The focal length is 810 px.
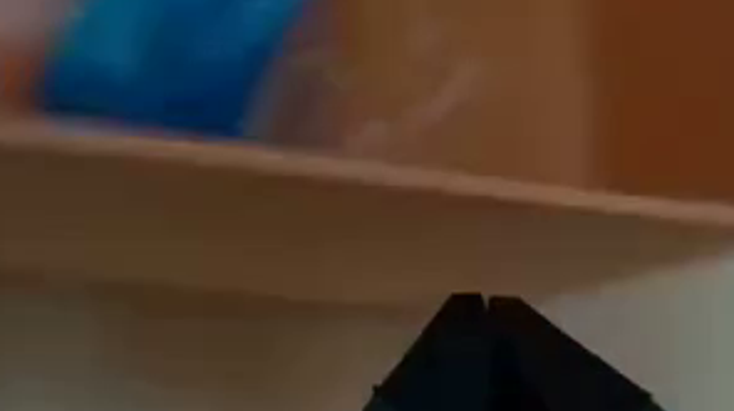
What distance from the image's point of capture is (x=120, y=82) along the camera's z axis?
6.36 inches

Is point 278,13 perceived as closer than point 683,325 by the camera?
Yes

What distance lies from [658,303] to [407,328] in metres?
0.074

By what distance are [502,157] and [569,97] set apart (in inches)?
1.24

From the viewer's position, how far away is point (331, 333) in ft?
0.673

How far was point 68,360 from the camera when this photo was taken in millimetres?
191

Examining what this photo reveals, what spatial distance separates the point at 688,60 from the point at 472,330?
0.147 metres

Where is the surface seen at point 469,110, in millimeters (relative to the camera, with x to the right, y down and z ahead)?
(30, -28, 231)

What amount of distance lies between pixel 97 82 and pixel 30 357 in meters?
0.071

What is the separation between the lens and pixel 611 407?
7.1 cm

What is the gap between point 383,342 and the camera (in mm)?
207

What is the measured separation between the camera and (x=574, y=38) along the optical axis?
24.5 cm

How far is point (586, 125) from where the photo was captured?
23.6 cm

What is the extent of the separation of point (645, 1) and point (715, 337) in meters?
0.099

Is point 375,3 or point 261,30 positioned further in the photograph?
point 375,3

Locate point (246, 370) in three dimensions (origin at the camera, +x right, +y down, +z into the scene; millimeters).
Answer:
(-29, 40, 198)

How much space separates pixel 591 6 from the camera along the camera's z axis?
0.245 m

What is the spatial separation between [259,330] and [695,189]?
0.112 metres

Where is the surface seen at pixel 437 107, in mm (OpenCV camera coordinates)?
(21, -28, 229)

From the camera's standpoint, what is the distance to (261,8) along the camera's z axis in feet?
0.592

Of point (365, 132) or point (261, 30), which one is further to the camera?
point (365, 132)
